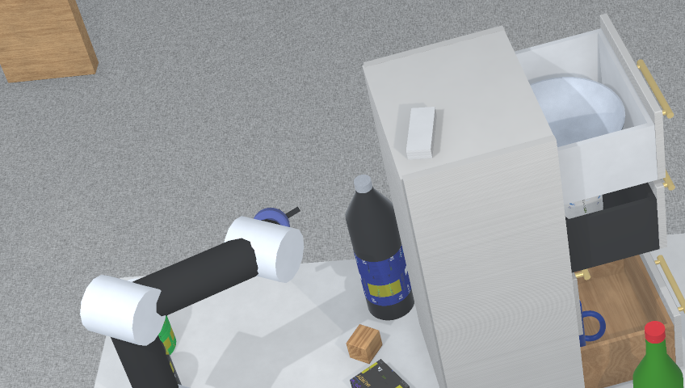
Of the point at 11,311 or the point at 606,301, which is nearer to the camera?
the point at 606,301

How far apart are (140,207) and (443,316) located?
6.552 ft

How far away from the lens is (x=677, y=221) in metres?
3.783

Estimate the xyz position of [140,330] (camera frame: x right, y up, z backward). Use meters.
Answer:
(-0.304, -0.205, -2.288)

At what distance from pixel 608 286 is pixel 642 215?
43.2 centimetres

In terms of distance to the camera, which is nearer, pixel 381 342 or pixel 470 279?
pixel 470 279

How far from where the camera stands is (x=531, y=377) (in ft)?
8.089

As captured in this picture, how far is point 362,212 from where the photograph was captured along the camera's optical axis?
102.41 inches

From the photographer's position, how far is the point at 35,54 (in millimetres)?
4631

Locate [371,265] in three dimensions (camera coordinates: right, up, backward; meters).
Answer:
(0.050, -0.126, -2.669)

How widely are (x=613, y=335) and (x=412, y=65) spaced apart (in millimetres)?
649

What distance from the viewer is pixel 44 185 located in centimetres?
433.3

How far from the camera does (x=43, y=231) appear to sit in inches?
164.98

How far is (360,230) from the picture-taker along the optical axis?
2.612 metres

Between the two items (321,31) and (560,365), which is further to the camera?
(321,31)

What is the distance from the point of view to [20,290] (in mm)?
4036

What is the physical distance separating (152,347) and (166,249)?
1.706 m
